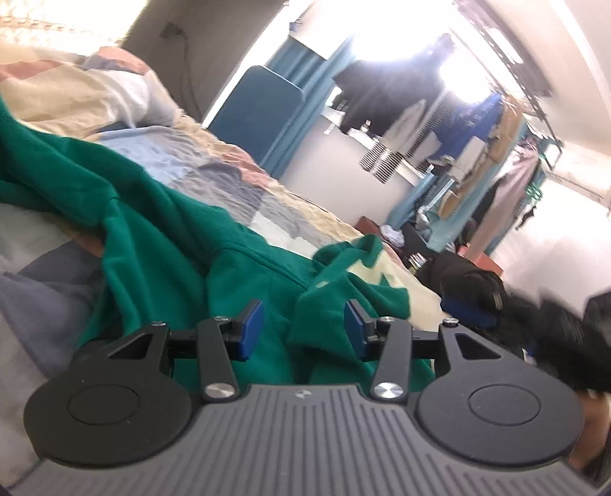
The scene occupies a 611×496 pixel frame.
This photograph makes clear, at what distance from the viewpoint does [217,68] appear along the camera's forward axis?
4.325 ft

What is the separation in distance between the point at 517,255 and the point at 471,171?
1250 millimetres

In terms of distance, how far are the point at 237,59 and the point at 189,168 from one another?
106.8 cm

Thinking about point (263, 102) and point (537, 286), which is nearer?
point (263, 102)

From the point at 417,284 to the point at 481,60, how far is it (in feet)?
6.345

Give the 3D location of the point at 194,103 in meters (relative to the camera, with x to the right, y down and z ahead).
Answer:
(-0.633, -0.772, 1.395)

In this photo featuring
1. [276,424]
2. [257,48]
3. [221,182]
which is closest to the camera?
[276,424]

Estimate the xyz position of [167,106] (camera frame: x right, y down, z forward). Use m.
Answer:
(-0.394, -0.379, 0.680)

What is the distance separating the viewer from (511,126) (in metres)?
1.484

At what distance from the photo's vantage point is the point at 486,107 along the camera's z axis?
4.663ft

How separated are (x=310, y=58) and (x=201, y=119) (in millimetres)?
1252

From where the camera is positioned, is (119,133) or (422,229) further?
(422,229)

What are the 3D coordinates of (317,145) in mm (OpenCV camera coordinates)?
(92, -870, 2534)

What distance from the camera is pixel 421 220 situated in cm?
235.7

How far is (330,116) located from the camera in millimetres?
2398

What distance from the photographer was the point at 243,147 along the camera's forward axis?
152.0 cm

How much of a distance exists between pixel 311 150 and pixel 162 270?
2.444 m

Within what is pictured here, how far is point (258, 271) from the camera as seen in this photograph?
0.315m

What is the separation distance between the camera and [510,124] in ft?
4.847

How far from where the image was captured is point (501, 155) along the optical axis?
1.549 meters

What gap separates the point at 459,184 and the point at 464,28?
1.217m

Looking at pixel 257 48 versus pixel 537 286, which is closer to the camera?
pixel 257 48

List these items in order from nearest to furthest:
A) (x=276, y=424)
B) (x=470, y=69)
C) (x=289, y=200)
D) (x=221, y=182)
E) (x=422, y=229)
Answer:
(x=276, y=424) < (x=221, y=182) < (x=289, y=200) < (x=470, y=69) < (x=422, y=229)
